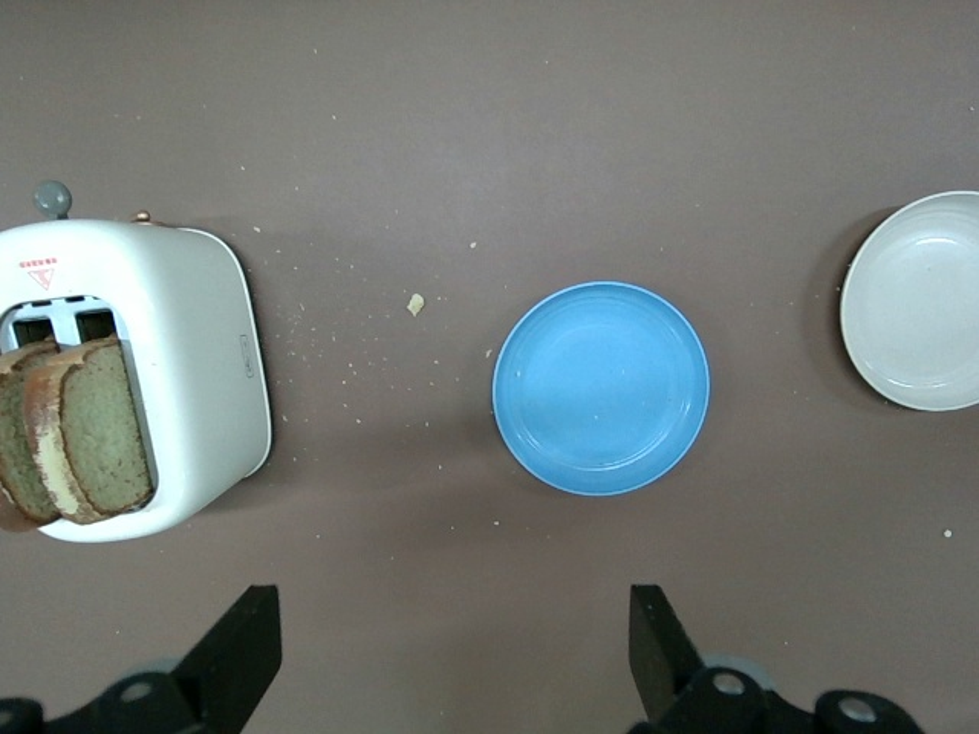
### Compute the distance along the gripper's forward axis from the finger tips to the blue plate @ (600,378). [cm] A rough figure will do.
Estimated 40 centimeters.

### By how much, and which way, is the blue plate off to the side of the gripper (cm)? A rough figure will do.
Roughly 11 centimeters to the right for the blue plate.

### Operator question: how far should I jog the arm left/right and up/down to center on the toaster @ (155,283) (cm)? A rough figure will do.
Just 22 centimeters to the left and 10 centimeters up.

### hmm, the slice @ (80,412)... left of my hand or right?
Left.

### How much more must the gripper move forward for its fingers to be level with the toaster (cm)? A rough figure will do.
About 24 centimeters, forward only.

